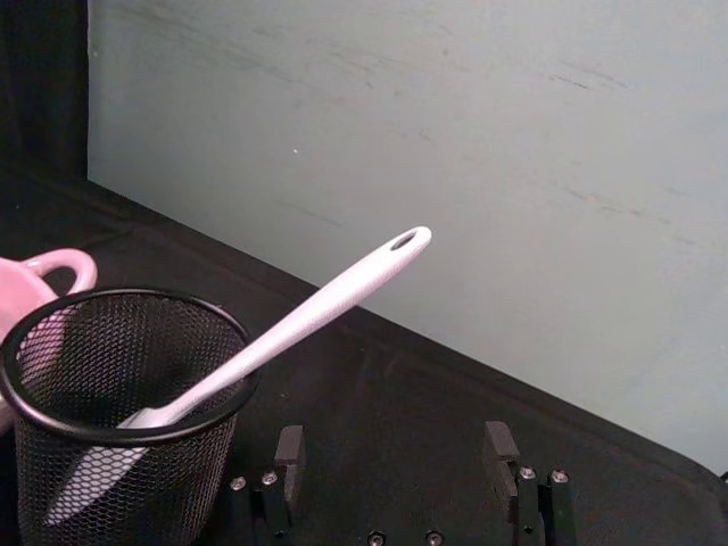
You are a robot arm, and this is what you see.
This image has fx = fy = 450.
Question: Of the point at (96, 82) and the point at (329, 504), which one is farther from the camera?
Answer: point at (96, 82)

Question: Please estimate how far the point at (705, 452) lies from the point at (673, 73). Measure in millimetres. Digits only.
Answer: 572

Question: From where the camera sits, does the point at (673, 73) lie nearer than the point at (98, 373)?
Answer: No

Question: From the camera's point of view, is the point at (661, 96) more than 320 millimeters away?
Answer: Yes

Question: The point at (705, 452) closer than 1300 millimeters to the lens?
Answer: Yes

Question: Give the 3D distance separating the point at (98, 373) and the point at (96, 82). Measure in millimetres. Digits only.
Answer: 789

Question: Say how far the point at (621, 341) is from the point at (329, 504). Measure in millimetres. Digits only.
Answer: 591

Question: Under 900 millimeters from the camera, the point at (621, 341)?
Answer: Yes

